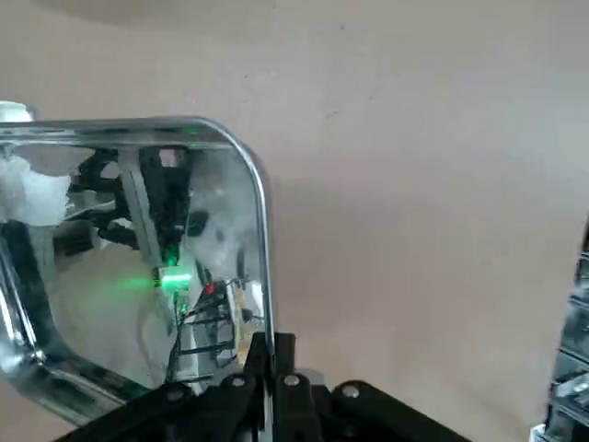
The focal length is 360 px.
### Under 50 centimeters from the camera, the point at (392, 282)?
no

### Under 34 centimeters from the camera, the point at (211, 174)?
yes

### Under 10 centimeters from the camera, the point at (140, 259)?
no

